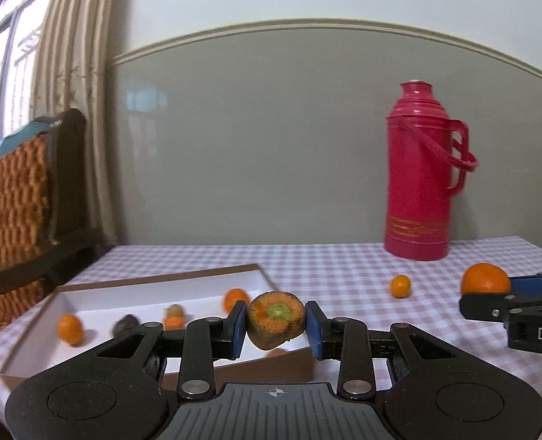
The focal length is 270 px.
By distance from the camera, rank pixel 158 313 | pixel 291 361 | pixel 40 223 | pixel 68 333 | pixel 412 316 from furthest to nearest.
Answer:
pixel 40 223
pixel 158 313
pixel 412 316
pixel 68 333
pixel 291 361

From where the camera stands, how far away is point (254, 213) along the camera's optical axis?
0.67 metres

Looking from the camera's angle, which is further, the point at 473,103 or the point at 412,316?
the point at 473,103

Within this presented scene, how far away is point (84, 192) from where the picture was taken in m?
0.62

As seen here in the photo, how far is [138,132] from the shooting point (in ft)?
2.14

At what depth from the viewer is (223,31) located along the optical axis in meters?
0.57

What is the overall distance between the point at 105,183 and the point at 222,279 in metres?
0.50

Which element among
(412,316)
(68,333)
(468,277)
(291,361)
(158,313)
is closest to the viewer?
(468,277)

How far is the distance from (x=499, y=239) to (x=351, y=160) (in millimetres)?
486

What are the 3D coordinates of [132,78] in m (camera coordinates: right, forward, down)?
(-0.382, 0.620, -0.400)

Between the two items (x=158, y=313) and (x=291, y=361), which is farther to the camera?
(x=158, y=313)

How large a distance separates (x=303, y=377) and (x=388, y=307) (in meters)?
0.18

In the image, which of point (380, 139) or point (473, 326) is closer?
point (473, 326)

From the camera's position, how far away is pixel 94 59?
55.8 cm

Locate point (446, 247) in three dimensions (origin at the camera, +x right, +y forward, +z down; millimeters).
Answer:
(370, 492, 51)

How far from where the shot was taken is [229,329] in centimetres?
10.3

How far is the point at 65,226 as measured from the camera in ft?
1.80

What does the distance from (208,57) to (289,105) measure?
0.24m

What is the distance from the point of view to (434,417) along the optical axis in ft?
0.13

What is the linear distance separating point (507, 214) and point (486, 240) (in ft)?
0.44

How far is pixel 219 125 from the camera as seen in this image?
24.72 inches

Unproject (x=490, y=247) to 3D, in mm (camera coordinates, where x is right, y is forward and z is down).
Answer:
(543, 518, 55)

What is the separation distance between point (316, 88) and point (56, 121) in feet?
2.14
